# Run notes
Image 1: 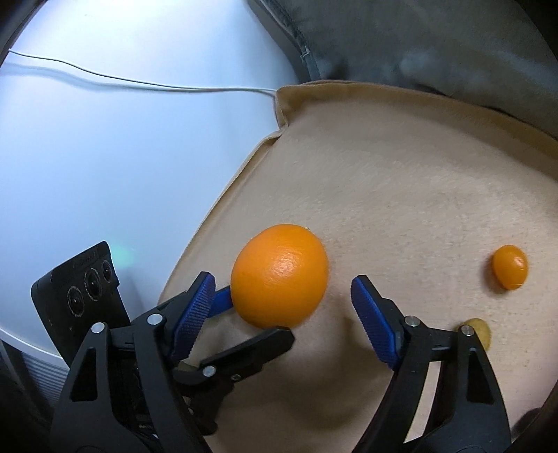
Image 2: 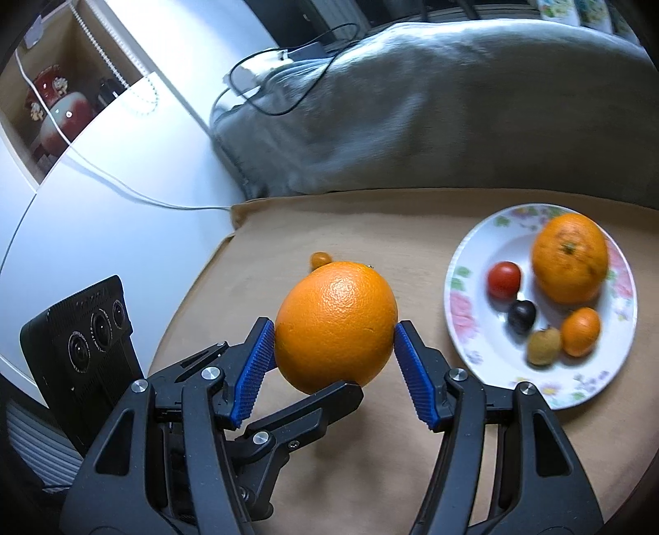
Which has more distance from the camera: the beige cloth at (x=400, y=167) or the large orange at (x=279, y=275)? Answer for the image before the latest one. the beige cloth
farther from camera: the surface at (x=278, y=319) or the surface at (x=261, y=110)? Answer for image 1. the surface at (x=261, y=110)
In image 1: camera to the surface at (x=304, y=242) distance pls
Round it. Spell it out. thirteen centimetres
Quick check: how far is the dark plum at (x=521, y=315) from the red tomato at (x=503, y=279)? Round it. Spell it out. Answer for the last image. three centimetres
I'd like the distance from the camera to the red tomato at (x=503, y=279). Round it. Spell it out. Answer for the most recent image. seventeen centimetres
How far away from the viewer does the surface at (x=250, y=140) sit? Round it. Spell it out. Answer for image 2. thirty-eight centimetres
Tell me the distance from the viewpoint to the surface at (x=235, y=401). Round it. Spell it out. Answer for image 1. fourteen centimetres
